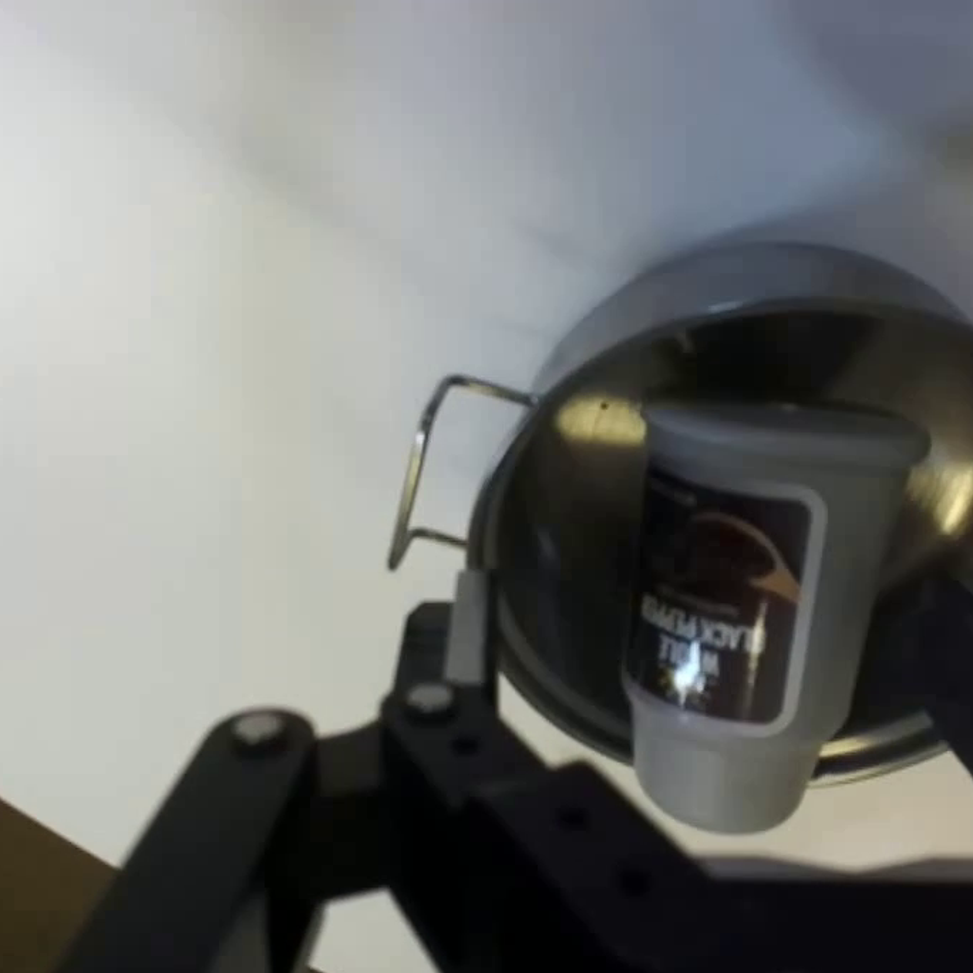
### From this view, does the dark pepper label at pixel (x=720, y=598) appear narrower than 1 centimetre? Answer in JSON.
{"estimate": false}

### left or right: which way should the dark pepper label at pixel (x=720, y=598) move to be centred horizontally in the shot? Answer in JSON.
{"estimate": "left"}

